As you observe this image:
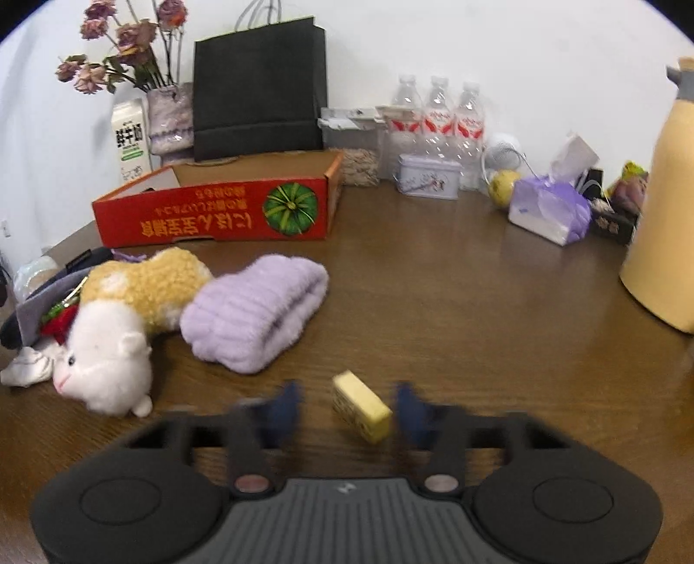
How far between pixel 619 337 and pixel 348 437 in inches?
9.98

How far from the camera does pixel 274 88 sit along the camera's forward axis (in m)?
0.457

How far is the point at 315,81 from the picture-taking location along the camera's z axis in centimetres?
44.5

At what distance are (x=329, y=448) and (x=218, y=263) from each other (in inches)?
9.08

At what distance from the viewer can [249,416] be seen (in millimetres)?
83

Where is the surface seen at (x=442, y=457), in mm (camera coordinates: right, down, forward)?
(21, 32, 65)

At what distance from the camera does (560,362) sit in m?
0.194

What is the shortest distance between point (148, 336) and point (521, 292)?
0.307 metres

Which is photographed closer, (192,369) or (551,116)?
(192,369)

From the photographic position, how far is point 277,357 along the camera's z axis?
0.199 metres

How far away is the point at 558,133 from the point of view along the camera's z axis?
0.511 m

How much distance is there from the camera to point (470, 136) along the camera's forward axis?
516 mm

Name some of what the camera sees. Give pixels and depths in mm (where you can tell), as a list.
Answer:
- plush toy [126, 326]: 153 mm
- folded purple towel [256, 313]: 171 mm
- water bottles [437, 117]
- yellow jug [663, 208]
- small yellow block [361, 409]: 141 mm
- table [455, 303]: 252 mm

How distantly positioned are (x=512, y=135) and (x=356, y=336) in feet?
1.999

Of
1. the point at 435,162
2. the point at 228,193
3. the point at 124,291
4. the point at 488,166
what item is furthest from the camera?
the point at 488,166

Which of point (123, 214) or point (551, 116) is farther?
point (551, 116)

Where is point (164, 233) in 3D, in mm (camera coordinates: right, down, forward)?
(-228, -98, 344)

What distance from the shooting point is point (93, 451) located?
12.8cm
